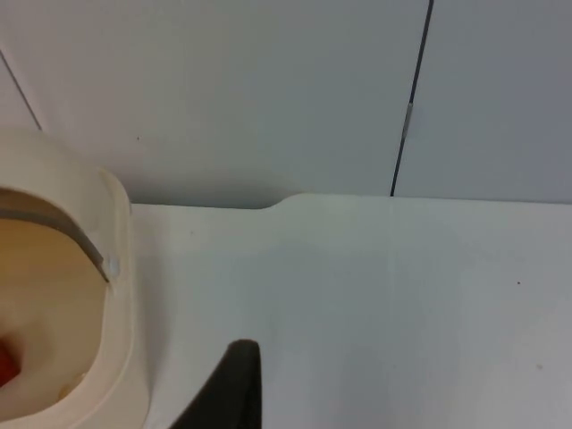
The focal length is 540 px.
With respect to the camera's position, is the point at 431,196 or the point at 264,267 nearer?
the point at 264,267

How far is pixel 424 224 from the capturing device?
64.3cm

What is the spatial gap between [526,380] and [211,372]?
0.50m

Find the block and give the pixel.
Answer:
(5, 362)

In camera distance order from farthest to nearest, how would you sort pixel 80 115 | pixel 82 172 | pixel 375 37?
pixel 80 115, pixel 375 37, pixel 82 172

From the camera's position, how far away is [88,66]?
1.770 ft

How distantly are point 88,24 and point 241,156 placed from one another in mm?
210

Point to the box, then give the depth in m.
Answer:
(112, 296), 0.430 m

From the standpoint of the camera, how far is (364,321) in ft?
1.86

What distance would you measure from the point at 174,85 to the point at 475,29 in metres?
0.29

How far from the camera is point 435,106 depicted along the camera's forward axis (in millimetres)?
544

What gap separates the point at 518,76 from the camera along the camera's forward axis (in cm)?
50.5

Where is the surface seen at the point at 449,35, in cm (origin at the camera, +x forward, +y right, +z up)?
(47.5, 14.2, 16.9)

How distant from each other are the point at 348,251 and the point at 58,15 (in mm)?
374

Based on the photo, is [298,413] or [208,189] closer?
[298,413]

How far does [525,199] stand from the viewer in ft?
2.15

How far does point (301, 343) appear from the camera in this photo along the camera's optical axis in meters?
0.55

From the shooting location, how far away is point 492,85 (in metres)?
0.52

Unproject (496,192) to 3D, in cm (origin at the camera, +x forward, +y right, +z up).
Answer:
(64.8, 25.0, 4.4)
